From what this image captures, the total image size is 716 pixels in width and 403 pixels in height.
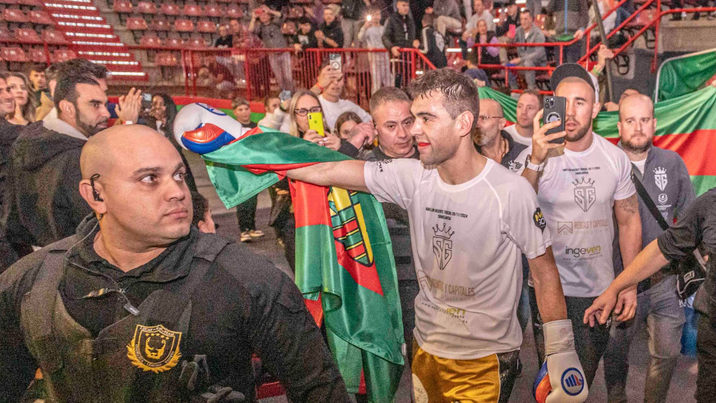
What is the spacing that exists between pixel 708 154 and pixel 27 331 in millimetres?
6190

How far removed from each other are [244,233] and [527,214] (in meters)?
6.33

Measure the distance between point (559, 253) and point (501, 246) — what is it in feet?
3.15

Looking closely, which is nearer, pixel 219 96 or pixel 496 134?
pixel 496 134

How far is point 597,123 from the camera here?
632 cm

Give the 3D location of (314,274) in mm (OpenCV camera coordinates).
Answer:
(-240, 404, 3291)

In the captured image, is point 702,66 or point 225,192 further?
point 702,66

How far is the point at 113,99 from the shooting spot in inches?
522

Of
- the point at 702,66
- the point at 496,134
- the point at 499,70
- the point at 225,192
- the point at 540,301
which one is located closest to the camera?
the point at 540,301

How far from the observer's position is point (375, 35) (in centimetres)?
1105

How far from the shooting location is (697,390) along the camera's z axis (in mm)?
2834

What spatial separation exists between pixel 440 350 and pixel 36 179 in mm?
2728

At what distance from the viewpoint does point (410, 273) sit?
3643mm

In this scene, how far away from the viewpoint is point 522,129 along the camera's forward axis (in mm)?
5578

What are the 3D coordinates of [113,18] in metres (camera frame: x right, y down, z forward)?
(-7.94, -5.94, 19.23)

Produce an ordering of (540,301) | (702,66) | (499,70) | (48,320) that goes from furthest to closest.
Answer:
(499,70) > (702,66) > (540,301) > (48,320)

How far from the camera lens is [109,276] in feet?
5.93

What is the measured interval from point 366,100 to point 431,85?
8412 mm

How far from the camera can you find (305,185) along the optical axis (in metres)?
3.31

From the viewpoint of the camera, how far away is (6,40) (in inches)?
538

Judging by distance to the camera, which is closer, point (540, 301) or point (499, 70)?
point (540, 301)

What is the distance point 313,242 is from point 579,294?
1583mm

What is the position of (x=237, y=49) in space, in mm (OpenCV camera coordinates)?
(-2703, -3403, 13266)
